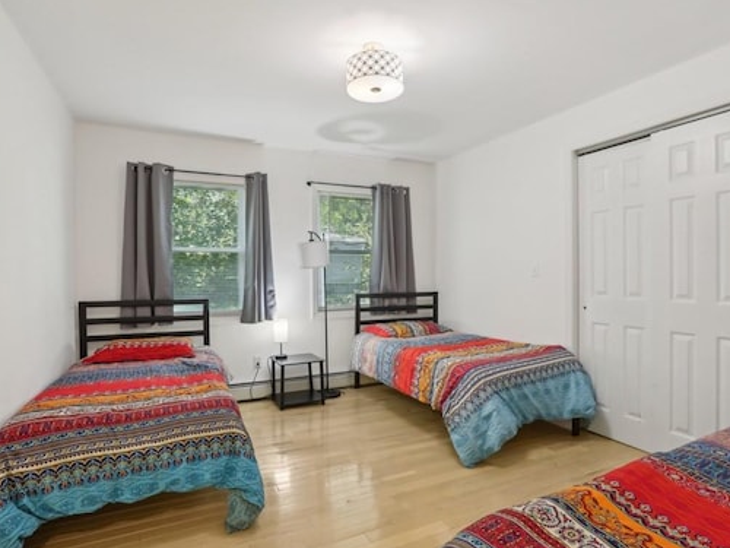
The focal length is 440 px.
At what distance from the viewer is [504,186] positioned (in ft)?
13.6

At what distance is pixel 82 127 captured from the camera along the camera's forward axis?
3860mm

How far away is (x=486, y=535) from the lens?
117 centimetres

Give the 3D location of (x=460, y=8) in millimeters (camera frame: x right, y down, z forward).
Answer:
(465, -1283, 2134)

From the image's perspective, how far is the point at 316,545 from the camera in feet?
6.57

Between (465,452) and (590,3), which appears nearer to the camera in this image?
(590,3)

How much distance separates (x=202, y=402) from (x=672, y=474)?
2.14 meters

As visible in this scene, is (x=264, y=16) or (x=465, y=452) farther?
(x=465, y=452)

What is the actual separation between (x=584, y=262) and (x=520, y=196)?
0.88m

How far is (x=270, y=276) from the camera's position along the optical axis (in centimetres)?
434

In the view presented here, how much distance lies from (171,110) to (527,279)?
10.7 ft

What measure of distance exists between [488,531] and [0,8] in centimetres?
303

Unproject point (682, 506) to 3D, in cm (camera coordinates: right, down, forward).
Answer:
(97, 71, 130)

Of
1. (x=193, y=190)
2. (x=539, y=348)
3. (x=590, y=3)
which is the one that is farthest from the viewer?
(x=193, y=190)

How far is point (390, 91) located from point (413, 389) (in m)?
2.15

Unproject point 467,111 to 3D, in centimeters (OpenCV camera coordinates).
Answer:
(83, -129, 352)

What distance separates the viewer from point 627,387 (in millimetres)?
3052

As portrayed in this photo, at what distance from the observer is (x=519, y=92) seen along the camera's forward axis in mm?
3142

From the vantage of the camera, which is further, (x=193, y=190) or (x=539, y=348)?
(x=193, y=190)

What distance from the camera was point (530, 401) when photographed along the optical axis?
2960 mm

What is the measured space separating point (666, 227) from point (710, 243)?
282mm

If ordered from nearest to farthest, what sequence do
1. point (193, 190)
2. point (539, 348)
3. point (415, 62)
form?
point (415, 62)
point (539, 348)
point (193, 190)

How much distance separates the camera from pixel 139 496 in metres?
2.05
